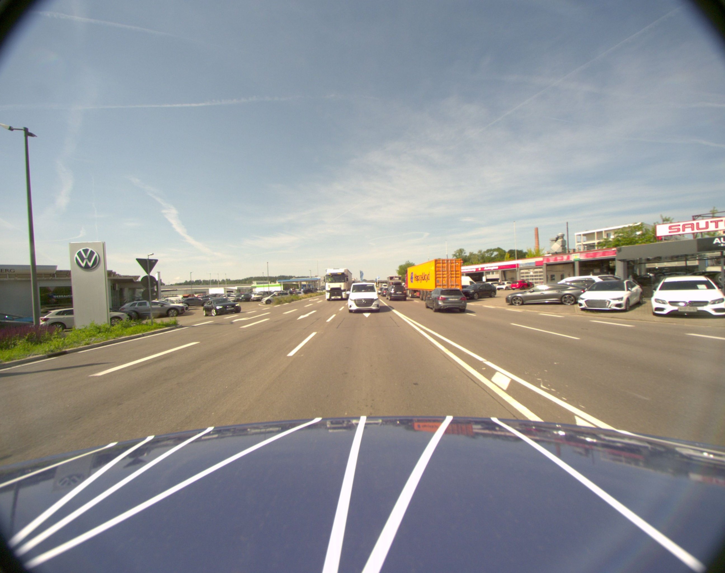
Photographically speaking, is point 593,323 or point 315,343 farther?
point 593,323

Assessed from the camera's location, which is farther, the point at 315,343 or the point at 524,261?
the point at 524,261

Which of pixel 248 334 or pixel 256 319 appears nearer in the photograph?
pixel 248 334

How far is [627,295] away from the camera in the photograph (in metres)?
12.5

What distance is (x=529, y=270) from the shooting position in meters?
49.9

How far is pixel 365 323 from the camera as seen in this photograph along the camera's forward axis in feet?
38.0

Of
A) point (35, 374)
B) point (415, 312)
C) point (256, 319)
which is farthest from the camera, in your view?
point (415, 312)

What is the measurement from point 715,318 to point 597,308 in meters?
3.56

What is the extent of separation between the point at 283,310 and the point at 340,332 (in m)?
11.8

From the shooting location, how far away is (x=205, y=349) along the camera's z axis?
777 centimetres

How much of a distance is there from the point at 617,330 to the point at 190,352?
47.2 feet

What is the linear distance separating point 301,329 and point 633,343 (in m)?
10.8

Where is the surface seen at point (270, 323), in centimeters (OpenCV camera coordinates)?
(-477, 176, 1296)

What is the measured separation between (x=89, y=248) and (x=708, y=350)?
2105 centimetres

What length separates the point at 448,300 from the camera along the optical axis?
1329cm

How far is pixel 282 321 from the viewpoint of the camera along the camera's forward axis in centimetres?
1398

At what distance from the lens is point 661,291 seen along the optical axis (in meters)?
12.0

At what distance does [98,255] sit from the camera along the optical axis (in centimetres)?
1077

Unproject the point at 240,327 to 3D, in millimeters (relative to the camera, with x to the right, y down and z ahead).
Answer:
(-5871, 1823, 12141)

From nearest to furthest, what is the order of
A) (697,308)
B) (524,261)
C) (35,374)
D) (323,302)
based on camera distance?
(35,374), (697,308), (323,302), (524,261)

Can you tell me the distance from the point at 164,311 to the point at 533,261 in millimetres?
51214

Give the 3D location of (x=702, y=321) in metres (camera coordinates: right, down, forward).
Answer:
(12.96, 1.23, 9.75)

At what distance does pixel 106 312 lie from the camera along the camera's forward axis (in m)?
10.9
